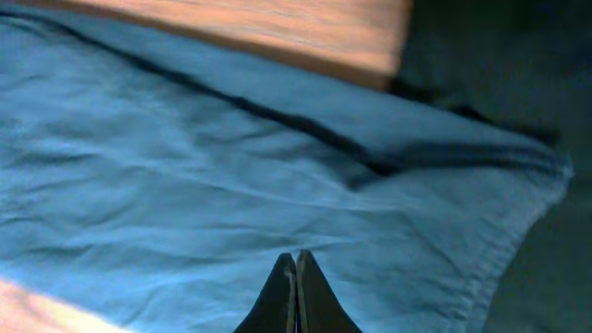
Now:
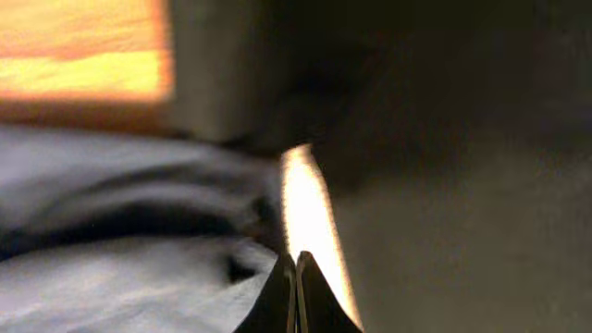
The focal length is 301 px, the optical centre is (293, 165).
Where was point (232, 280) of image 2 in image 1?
[379, 229]
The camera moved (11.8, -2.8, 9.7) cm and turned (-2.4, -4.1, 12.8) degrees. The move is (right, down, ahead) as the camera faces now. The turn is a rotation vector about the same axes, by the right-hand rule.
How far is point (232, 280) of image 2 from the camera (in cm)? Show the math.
Same point in image 1: (379, 229)
Lens distortion: small
With the camera's turn undone = (379, 229) rotated by (2.4, 4.1, -12.8) degrees = (413, 194)
Disparity in x = 413 − 232 = 181 px
Pixels from centre = 413 − 293 = 120 px
Depth = (focal length × move right − pixels from centre × move ahead) / disparity = (301 × 11.8 − 120 × 9.7) / 181 = (3551.8 − 1164) / 181 = 2387.8 / 181 = 13.2 cm
